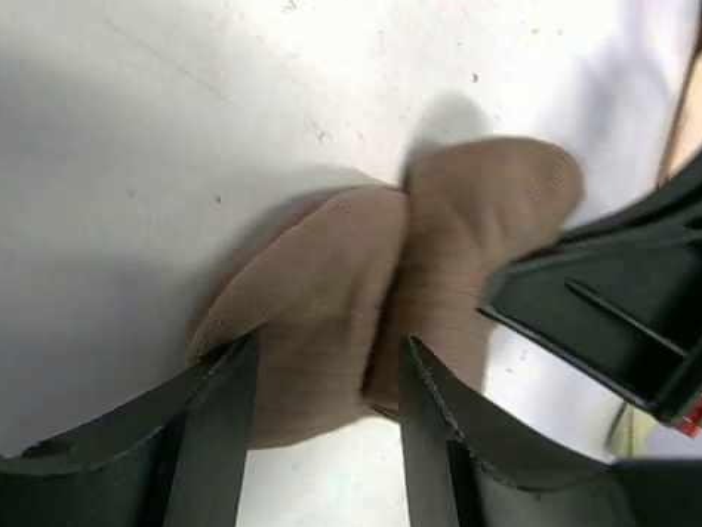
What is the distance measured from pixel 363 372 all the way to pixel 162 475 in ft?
0.36

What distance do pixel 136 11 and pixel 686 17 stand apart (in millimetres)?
367

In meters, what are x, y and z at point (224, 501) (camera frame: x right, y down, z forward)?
(-0.025, 0.046, 0.111)

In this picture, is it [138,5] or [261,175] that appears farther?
[261,175]

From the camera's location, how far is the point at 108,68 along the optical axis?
110 millimetres

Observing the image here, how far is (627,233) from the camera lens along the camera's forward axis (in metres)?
0.20

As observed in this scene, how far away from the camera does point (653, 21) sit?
320 mm

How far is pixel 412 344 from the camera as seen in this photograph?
0.433 ft

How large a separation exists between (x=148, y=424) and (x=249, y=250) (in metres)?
0.07

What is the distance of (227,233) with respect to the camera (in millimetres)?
142

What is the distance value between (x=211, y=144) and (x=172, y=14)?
28mm

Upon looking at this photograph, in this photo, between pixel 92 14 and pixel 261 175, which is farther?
pixel 261 175

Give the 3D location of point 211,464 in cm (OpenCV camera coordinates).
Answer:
(-2.4, 3.5, 10.0)

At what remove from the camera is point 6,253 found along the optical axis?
0.345 feet

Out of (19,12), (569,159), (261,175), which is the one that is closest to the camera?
(19,12)

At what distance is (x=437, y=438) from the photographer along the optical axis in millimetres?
81

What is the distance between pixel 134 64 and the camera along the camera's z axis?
113 mm

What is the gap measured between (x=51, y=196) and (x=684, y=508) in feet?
0.36

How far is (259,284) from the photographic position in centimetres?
14.5

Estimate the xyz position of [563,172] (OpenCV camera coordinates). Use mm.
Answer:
(64, -27, 175)

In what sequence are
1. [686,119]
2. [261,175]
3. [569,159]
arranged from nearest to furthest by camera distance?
[261,175] → [569,159] → [686,119]

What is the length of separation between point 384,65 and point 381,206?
0.04m
